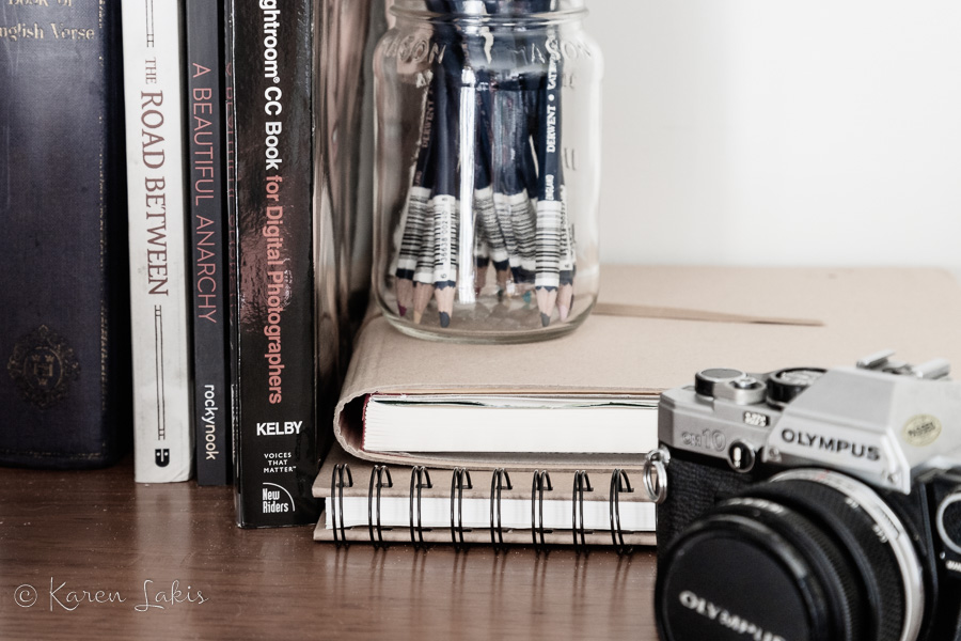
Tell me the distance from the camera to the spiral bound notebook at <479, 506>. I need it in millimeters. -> 553 mm
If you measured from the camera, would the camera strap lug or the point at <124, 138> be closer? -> the camera strap lug
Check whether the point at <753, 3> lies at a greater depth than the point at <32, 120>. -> yes
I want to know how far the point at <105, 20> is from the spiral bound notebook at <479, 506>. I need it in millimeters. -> 214 mm
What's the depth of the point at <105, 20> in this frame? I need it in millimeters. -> 580 mm
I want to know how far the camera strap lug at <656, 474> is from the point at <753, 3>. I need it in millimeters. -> 335 mm
